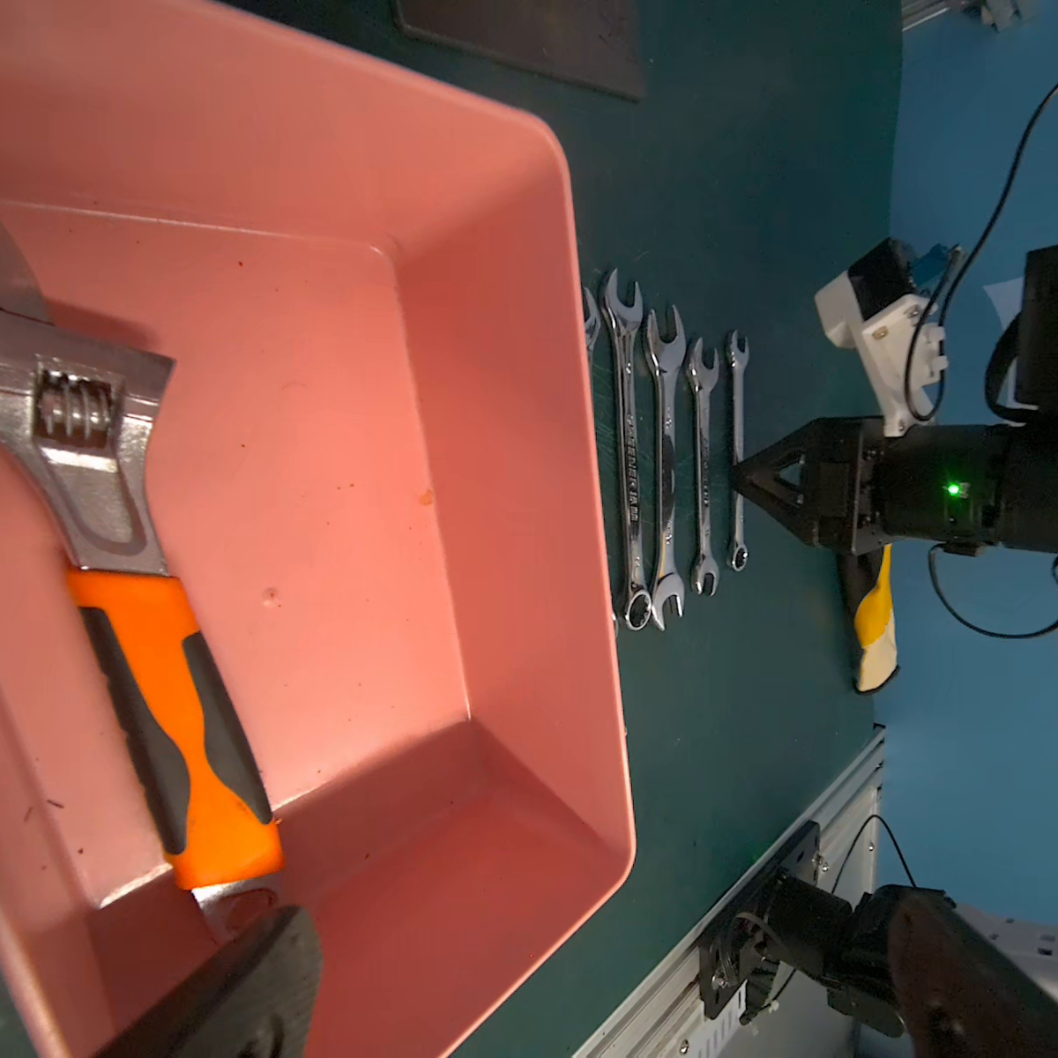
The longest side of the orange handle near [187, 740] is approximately 4 inches.
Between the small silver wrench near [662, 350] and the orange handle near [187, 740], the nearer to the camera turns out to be the orange handle.
